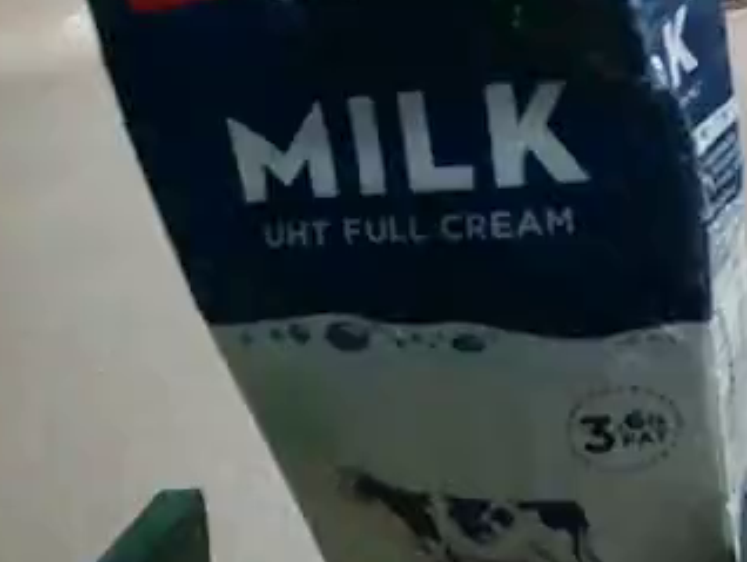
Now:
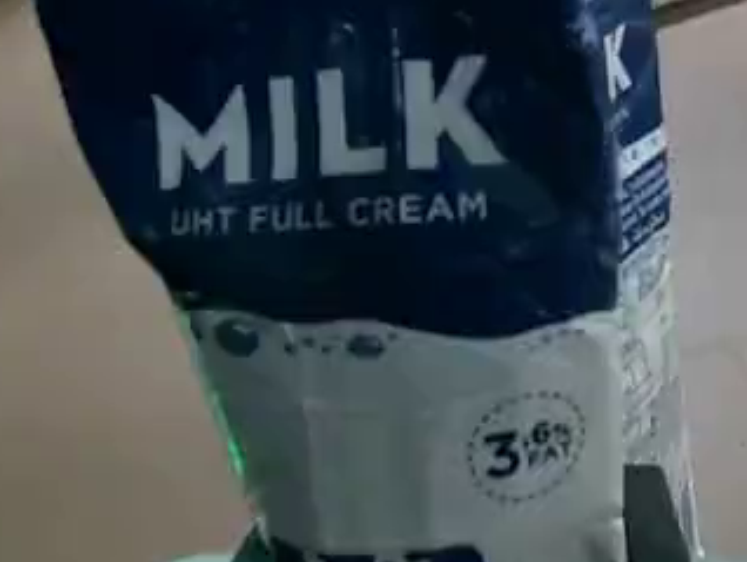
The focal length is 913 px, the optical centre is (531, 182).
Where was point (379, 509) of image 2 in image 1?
moved
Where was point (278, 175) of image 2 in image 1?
moved
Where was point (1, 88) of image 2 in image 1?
out of view
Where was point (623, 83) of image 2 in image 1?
moved
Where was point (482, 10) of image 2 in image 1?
moved
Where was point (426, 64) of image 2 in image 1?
moved
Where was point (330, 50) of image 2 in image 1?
moved
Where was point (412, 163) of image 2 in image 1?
moved
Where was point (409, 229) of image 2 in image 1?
moved
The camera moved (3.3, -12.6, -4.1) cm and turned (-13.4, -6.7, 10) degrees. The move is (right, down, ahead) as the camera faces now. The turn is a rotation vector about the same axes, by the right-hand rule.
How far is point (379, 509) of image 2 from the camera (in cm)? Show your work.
In image 1: it moved, so can't triangulate
Estimated depth ≈ 9.8 cm
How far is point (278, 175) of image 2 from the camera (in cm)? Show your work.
In image 1: it moved, so can't triangulate
Estimated depth ≈ 8.6 cm
